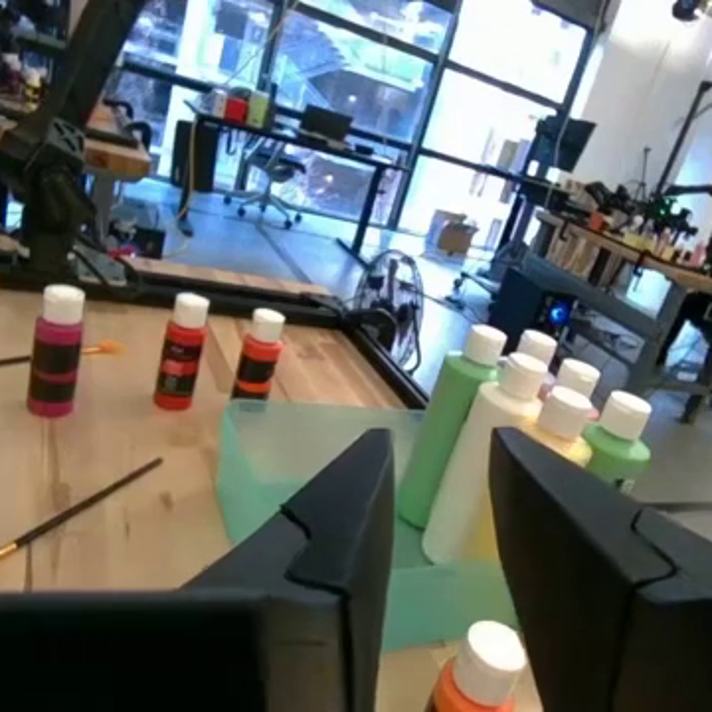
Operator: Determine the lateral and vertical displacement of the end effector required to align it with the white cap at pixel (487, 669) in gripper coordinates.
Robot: 2.7 cm to the right, 15.7 cm down.
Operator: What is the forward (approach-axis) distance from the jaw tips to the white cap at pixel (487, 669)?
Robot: 10.1 cm.
